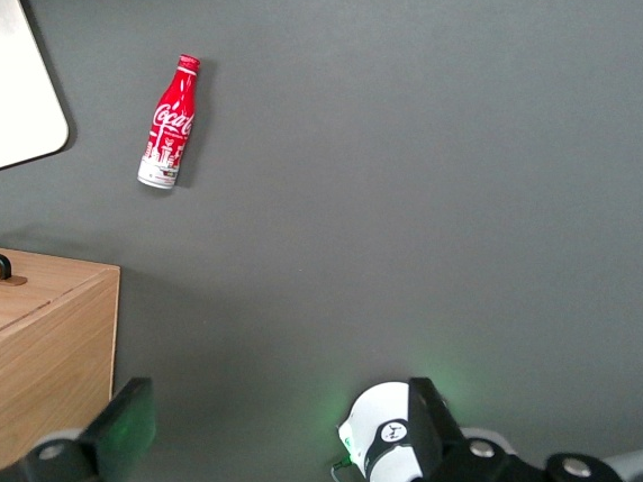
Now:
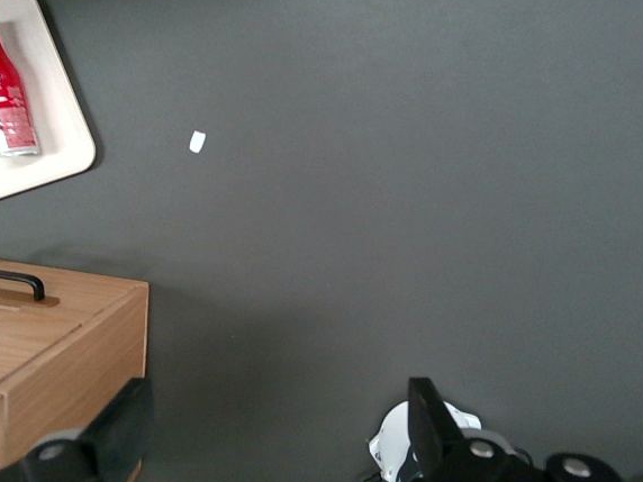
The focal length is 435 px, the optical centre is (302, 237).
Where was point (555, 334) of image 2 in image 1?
[517, 319]
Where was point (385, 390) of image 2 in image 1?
[358, 376]
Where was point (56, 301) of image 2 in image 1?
[23, 280]
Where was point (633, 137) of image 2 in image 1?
[588, 131]
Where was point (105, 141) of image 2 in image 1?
[78, 122]
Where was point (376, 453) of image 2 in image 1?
[345, 437]
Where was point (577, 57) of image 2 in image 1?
[537, 54]
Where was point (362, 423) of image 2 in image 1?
[334, 408]
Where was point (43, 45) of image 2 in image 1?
[15, 23]
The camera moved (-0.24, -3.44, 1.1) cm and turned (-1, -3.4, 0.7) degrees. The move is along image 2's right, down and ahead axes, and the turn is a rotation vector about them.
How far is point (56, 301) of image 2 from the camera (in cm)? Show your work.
Same point in image 1: (23, 280)
Lens distortion: small
Corrected for the turn = (23, 280) rotated by (1, 3.4, -0.7) degrees = (59, 274)
Shift in y = 274 - 301 = -27 px
Pixels from centre = 274 - 237 = 37 px
Depth = (focal length * move down - pixels from centre * move ahead) / shift = (435 * (-3.44) - 37 * 1.1) / (-27) = (-1496.4 - 40.7) / (-27) = -1537.1 / (-27) = 56.9 cm
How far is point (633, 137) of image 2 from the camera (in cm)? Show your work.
Same point in image 1: (588, 131)
Lens distortion: small
Corrected for the turn = (588, 131) rotated by (1, 3.4, -0.7) degrees = (627, 114)
Shift in y = 114 - 137 = -23 px
Pixels from centre = 114 - 237 = -123 px
Depth = (focal length * move down - pixels from centre * move ahead) / shift = (435 * (-3.44) - (-123) * 1.1) / (-23) = (-1496.4 - (-135.3)) / (-23) = -1361.1 / (-23) = 59.2 cm
